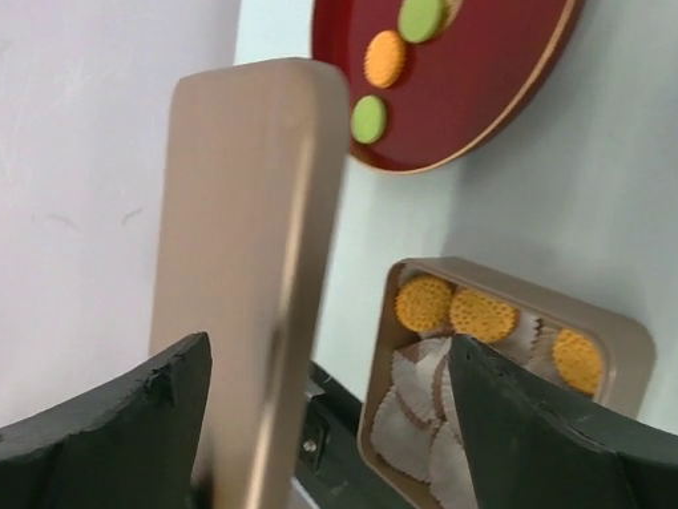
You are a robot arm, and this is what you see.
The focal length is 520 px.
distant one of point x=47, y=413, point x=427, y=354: point x=427, y=354
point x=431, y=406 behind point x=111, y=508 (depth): 13.7 inches
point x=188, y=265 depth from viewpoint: 8.7 inches
